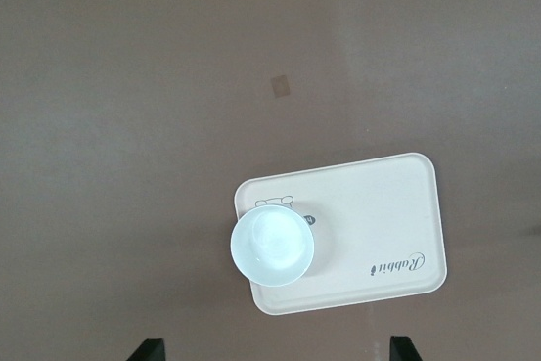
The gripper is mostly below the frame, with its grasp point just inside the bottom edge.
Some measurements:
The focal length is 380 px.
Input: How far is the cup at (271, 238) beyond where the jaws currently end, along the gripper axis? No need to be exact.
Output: Approximately 0.41 m
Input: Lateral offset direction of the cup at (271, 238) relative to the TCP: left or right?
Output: Left
